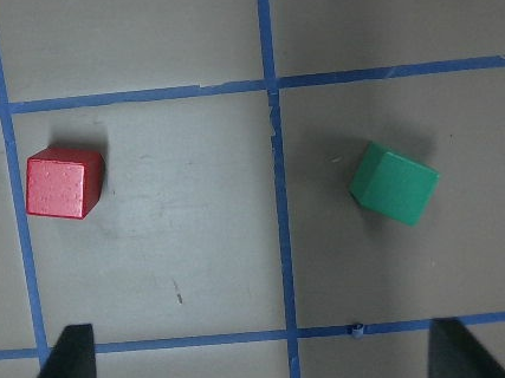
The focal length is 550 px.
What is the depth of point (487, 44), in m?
0.468
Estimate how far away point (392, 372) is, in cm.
52.2
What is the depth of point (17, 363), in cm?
53.2
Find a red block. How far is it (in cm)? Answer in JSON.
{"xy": [63, 182], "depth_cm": 45.0}
